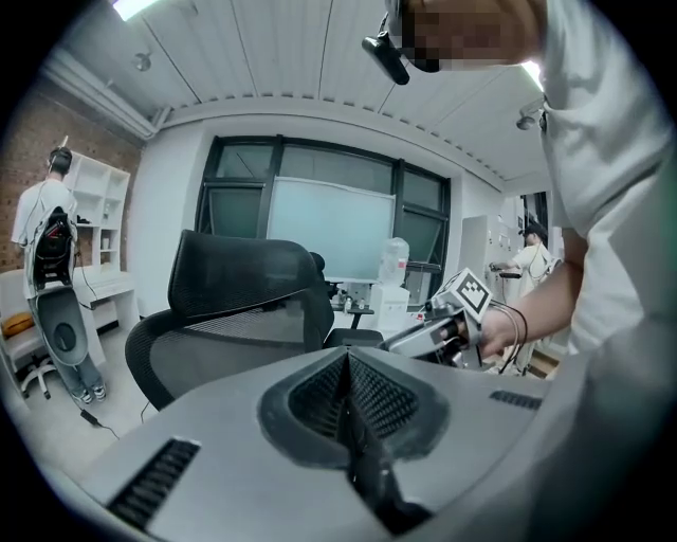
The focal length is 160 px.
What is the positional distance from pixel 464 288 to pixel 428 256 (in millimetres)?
2511

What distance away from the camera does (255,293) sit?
1.002 feet

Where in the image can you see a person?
(42, 223)

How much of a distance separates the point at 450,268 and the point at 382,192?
1517mm

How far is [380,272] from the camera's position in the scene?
5.281 feet

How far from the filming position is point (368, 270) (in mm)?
2177

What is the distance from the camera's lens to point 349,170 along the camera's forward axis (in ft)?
6.619

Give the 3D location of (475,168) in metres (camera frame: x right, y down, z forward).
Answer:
(2.157, -1.614, 1.857)

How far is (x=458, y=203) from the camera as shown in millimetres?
2012

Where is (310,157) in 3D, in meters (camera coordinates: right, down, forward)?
(-0.414, -1.529, 1.902)

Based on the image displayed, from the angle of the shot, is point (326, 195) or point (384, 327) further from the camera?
point (326, 195)

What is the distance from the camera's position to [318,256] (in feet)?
4.064

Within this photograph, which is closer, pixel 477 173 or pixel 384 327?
pixel 384 327

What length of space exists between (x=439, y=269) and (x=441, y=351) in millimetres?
2518

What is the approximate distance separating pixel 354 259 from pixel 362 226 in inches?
18.24

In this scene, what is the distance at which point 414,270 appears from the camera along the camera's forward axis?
7.447 feet

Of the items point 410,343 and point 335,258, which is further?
point 335,258

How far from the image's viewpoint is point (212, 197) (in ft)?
5.615
